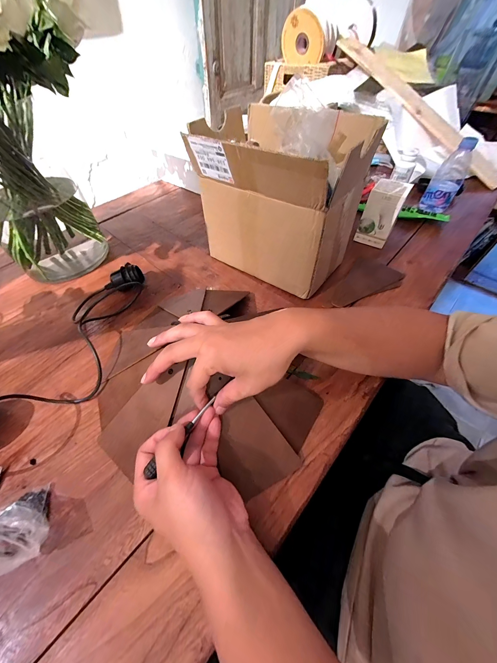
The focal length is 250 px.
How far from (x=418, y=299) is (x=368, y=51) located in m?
0.830

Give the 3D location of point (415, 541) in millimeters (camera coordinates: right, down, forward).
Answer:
(210, 266, 349)

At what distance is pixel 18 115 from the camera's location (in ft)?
1.180

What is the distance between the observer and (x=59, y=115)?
0.855 m

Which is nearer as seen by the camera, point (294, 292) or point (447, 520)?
point (447, 520)

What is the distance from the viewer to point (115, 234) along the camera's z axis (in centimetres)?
64.3

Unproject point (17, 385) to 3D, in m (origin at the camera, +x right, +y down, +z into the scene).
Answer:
(-0.375, 0.086, 0.389)

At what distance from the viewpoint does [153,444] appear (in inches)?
10.62

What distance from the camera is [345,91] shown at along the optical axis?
0.744 meters

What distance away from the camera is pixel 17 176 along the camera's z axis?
0.406 meters

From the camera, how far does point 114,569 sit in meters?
0.265

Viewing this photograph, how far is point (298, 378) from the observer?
396 millimetres

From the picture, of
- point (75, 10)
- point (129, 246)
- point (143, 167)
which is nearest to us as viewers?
point (75, 10)

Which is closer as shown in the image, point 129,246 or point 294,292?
point 294,292

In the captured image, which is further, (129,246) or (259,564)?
(129,246)

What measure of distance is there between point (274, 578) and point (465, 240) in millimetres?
744

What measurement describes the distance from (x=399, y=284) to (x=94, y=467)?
598 mm

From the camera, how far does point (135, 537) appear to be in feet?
0.924

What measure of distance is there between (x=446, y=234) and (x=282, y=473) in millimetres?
660

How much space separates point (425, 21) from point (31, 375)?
67.21 inches

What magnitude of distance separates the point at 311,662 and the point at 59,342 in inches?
20.11

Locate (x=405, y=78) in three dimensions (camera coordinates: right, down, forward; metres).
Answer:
(0.479, -0.783, 0.761)

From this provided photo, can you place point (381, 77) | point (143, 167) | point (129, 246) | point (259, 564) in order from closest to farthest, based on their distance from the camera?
1. point (259, 564)
2. point (129, 246)
3. point (381, 77)
4. point (143, 167)
